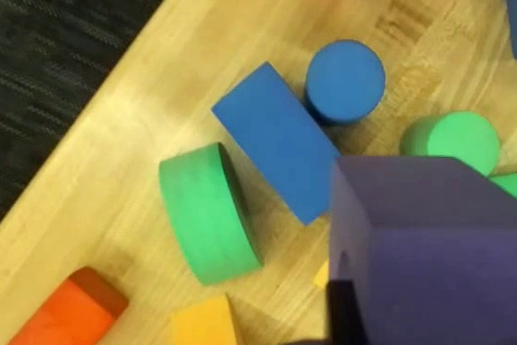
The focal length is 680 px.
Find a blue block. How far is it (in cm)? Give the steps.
Pixel: (267, 121)
Opposite edges: (257, 167), (314, 121)
Size in pixels = √((314 − 257)² + (167 − 121)²) = 73 px
Physical size ≈ 3.6 cm
Distance from the camera = focal length × physical size ÷ size in pixels = 680 × 3.6 ÷ 73 = 33.5 cm
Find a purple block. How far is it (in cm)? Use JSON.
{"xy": [444, 246], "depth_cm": 14.3}
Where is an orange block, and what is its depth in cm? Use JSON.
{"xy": [76, 314], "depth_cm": 38.4}
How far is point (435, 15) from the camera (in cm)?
40.0
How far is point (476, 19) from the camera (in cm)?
40.1
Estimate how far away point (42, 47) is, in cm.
138.1
